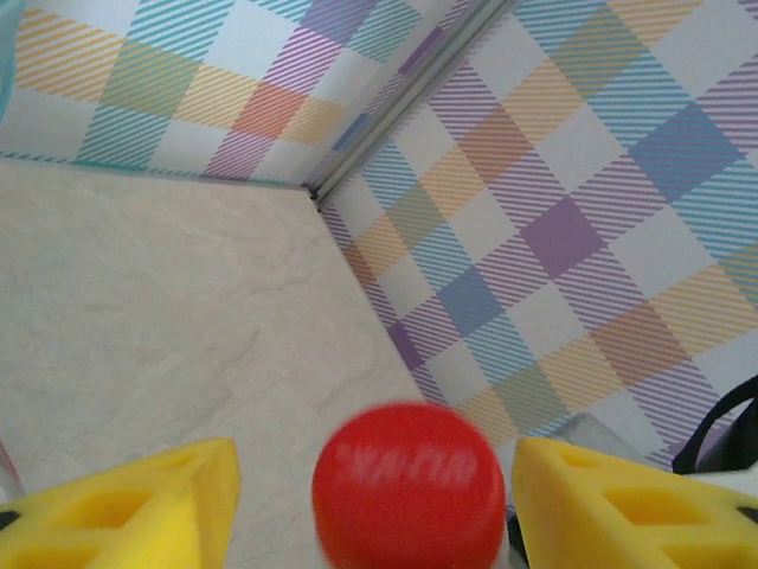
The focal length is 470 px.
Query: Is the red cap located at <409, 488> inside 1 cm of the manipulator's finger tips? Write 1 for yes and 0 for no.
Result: 0
